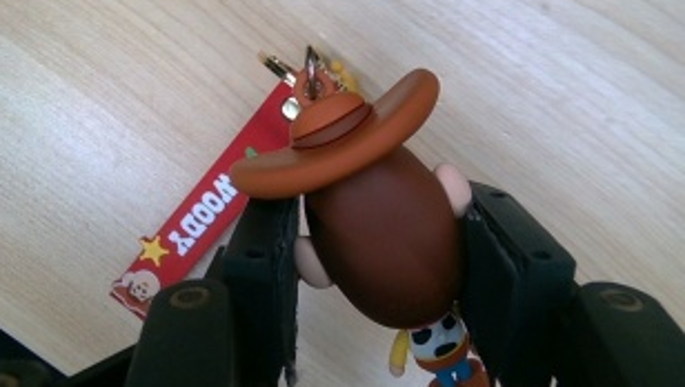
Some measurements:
**Work out how much farther point <361, 54> lies from the camera than point <666, 352> does.**
4.4 in

**Work out how much farther point <654, 36> lies from the camera than point <194, 341> does.**
4.3 in

**Work out how much farther point <176, 127> lies from the camera than point <267, 336> does.**
3.9 in

**How distant is point <176, 127> from point <654, 36>?**
6.8 in

**i need the depth for point <14, 127>**
6.9 in

**what is distance between point <194, 341> and point <14, 127>**
6.3 in

